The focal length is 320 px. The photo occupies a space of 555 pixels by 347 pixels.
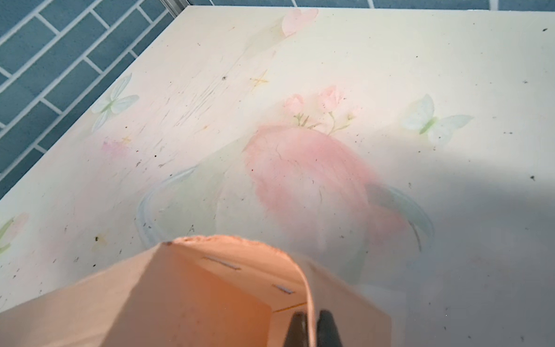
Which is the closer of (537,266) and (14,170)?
(537,266)

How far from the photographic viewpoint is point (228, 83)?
14.86 inches

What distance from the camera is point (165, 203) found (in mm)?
319

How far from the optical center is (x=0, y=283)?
39.4cm

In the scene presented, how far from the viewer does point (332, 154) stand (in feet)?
0.806

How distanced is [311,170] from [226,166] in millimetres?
91

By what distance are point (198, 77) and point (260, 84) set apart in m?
0.121

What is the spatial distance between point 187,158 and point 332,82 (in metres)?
0.165

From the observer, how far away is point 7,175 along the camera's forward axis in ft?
1.850

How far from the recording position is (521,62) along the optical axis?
0.660ft

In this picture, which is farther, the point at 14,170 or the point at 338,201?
the point at 14,170

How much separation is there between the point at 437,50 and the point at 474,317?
7.42 inches

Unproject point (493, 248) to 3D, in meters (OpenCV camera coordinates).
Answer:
(0.114, 0.037, 0.160)

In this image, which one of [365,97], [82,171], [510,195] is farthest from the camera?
[82,171]

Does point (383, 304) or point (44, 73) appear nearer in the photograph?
point (383, 304)

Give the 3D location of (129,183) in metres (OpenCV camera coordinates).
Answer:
(-0.161, 0.009, 0.370)

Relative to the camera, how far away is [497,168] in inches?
7.01

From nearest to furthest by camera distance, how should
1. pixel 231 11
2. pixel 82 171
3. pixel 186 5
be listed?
pixel 82 171
pixel 231 11
pixel 186 5

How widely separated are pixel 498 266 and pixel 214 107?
301mm

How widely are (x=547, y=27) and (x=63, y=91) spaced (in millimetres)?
669

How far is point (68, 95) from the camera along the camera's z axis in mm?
579

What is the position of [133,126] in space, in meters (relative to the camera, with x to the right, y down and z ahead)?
(-0.188, -0.060, 0.439)

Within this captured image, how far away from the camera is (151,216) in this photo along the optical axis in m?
0.319
